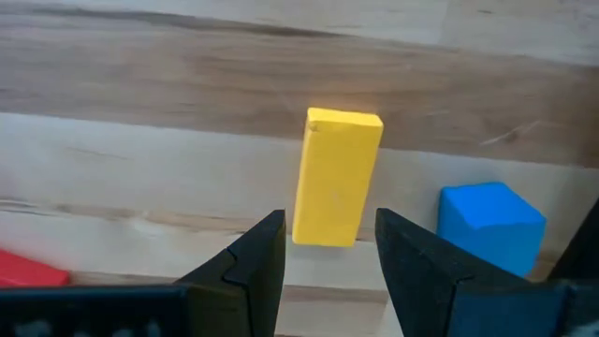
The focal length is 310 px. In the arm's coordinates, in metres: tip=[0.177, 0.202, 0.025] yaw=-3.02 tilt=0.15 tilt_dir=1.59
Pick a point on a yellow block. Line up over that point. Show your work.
Yellow block: at (334, 178)
Spot straight below the gripper: (331, 190)
Error right in the image ≈ 0.002 m
Error up in the image ≈ 0.006 m
Image right, in the arm's axes = (cos(yaw), sin(yaw)) = (cos(-3.02), sin(-3.02)) = (-0.993, -0.121)
Image up, in the arm's axes = (-sin(yaw), cos(yaw)) = (0.121, -0.993)
Move = error right × image right + error up × image up = 0.002 × (-0.993, -0.121) + 0.006 × (0.121, -0.993) = (-0.001, -0.006) m
Target = tip + move = (0.177, 0.202) + (-0.001, -0.006) = (0.176, 0.196) m
Length of the move = √((-0.001)² + (-0.006)²) = 0.006 m
Lined up before moving (within 0.02 m)? 0.006 < 0.02, so yes
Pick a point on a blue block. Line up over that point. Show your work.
Blue block: at (491, 225)
Spot straight below the gripper: (331, 190)
Error right in the image ≈ 0.063 m
Error up in the image ≈ -0.008 m
Image right, in the arm's axes = (cos(yaw), sin(yaw)) = (cos(-3.02), sin(-3.02)) = (-0.993, -0.121)
Image up, in the arm's axes = (-sin(yaw), cos(yaw)) = (0.121, -0.993)
Move = error right × image right + error up × image up = 0.063 × (-0.993, -0.121) + (-0.008) × (0.121, -0.993) = (-0.064, 0.000) m
Target = tip + move = (0.177, 0.202) + (-0.064, 0.000) = (0.113, 0.202) m
Length of the move = √((-0.064)² + 0.000²) = 0.064 m
Lined up before moving (within 0.02 m)? 0.064 ≥ 0.02, so no
